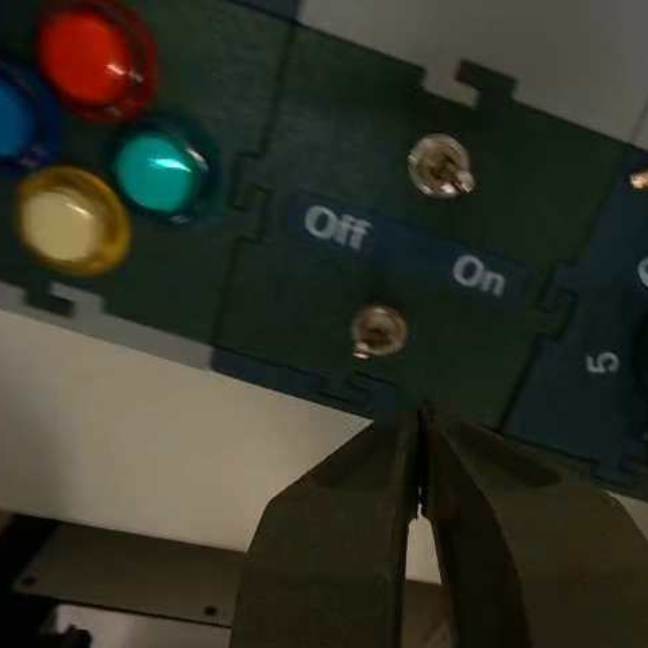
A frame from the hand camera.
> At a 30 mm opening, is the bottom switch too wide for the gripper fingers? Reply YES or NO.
NO
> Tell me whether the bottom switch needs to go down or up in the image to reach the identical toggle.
Up
